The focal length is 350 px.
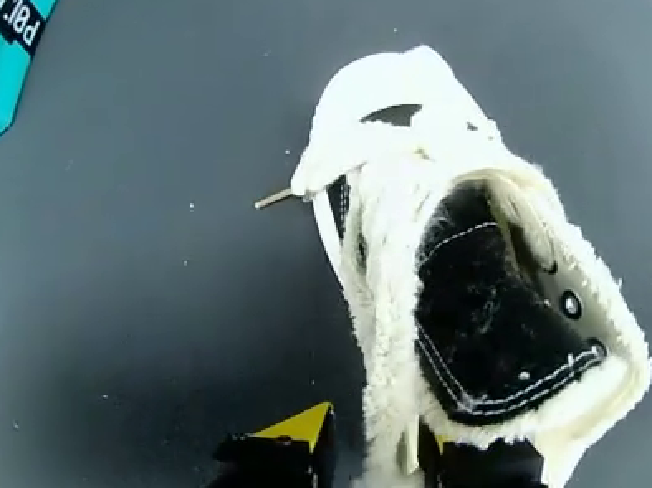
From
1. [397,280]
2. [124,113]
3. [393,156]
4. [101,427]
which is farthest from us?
[124,113]

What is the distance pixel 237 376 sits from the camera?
0.17 metres

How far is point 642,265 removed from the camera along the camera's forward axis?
0.17 metres

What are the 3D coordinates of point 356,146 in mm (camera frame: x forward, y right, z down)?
(113, 9, -32)

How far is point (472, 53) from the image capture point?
7.86 inches

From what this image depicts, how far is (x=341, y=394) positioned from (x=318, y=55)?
0.20 meters

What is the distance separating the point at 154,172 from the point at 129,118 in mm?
53

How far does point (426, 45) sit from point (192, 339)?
229 millimetres

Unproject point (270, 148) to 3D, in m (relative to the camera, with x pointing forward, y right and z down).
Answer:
(0.188, -0.032, -0.053)

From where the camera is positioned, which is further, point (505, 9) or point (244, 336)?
point (505, 9)

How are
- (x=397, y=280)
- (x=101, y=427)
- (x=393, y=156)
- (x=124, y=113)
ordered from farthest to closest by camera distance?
(x=124, y=113) > (x=101, y=427) > (x=393, y=156) > (x=397, y=280)

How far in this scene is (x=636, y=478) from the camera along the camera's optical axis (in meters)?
0.14

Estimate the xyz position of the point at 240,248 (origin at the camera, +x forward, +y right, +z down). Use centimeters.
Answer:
(17.8, -4.4, 0.2)

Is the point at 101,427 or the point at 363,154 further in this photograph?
the point at 101,427

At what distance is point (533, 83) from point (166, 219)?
251 millimetres

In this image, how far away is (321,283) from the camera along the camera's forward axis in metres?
0.17

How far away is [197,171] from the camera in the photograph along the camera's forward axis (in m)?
0.19

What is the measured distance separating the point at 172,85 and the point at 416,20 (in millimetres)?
170

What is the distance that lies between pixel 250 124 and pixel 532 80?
0.623 ft

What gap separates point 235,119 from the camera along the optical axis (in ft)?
0.63

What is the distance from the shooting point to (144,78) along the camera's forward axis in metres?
0.20

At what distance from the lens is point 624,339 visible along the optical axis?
0.07m

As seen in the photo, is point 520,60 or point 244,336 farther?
point 520,60
